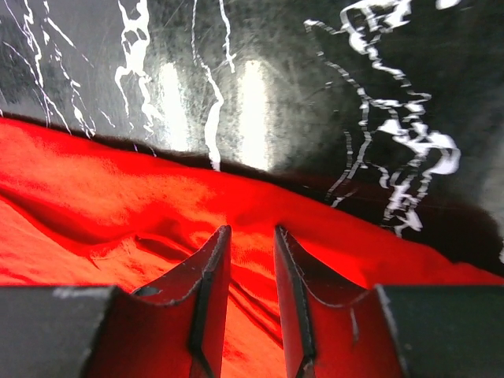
With the gripper as reference, the cloth at (83, 201) sits to the left.
The camera depth at the cloth at (83, 201) is 21 cm.
